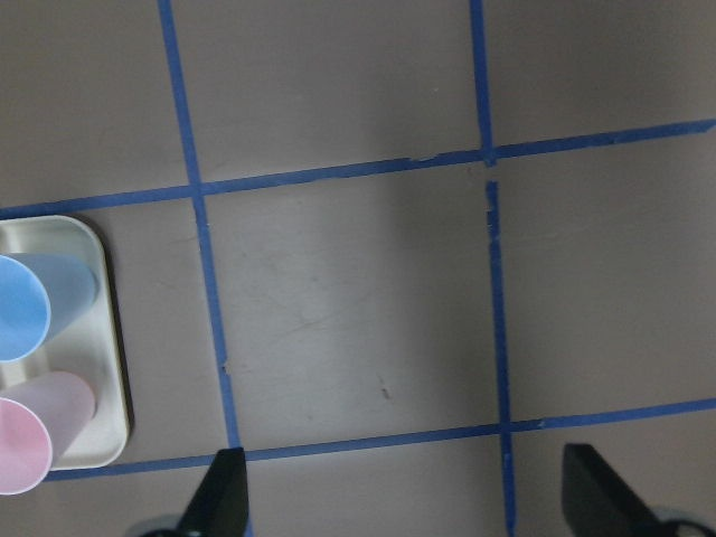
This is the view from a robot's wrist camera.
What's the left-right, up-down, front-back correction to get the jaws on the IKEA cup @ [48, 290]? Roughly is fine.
left by 23 centimeters, up by 2 centimeters, forward by 20 centimeters

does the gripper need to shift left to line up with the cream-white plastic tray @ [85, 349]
yep

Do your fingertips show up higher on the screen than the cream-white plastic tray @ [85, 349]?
nope

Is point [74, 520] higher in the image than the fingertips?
nope

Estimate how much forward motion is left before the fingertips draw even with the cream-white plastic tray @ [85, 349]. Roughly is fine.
28 centimeters

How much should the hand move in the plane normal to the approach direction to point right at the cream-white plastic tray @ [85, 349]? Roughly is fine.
left by 25 centimeters, down by 4 centimeters

